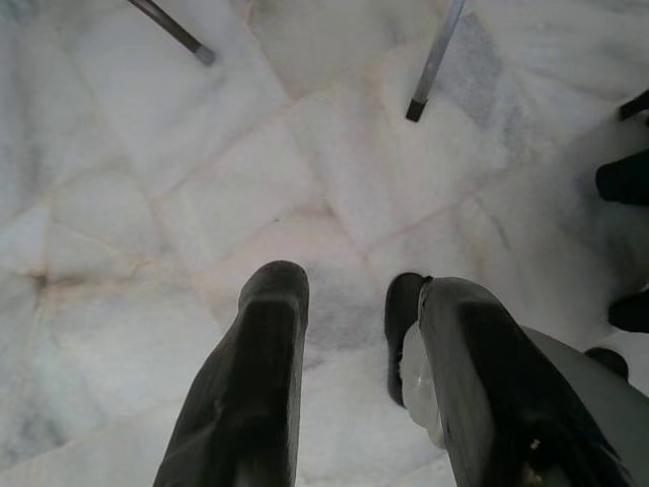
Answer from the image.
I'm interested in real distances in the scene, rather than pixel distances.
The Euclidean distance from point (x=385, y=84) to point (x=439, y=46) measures 4.6 in.
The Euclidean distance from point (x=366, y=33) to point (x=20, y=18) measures 25.5 in.
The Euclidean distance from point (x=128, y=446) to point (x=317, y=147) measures 22.3 in.
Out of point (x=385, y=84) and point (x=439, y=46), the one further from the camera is point (x=385, y=84).
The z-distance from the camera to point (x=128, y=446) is 25.6 in.
